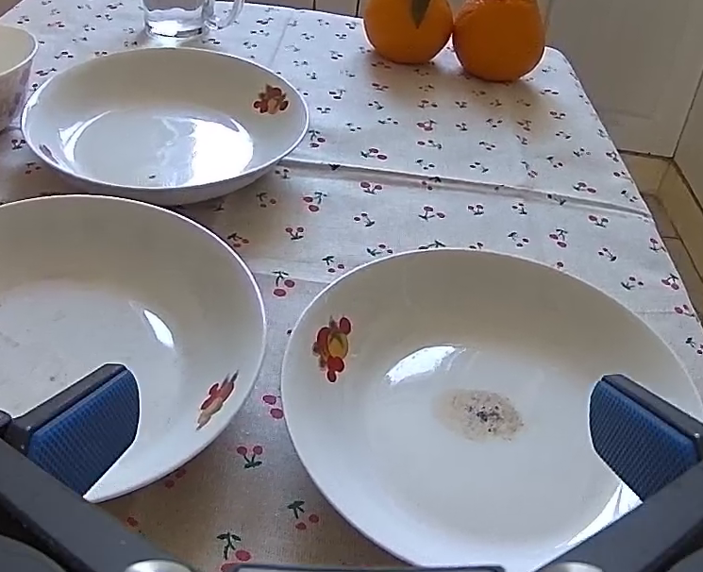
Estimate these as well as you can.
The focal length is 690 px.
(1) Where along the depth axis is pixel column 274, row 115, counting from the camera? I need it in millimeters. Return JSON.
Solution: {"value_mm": 459}
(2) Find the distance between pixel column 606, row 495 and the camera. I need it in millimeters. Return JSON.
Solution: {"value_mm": 272}
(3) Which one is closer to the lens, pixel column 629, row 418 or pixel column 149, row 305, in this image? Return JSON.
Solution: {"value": "pixel column 629, row 418"}
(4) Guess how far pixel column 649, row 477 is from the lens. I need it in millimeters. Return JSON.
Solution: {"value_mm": 106}
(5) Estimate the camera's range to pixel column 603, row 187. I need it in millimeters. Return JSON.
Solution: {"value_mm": 482}
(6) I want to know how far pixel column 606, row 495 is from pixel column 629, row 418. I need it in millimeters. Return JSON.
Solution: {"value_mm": 180}
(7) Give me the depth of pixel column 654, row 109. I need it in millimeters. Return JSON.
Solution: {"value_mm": 1406}
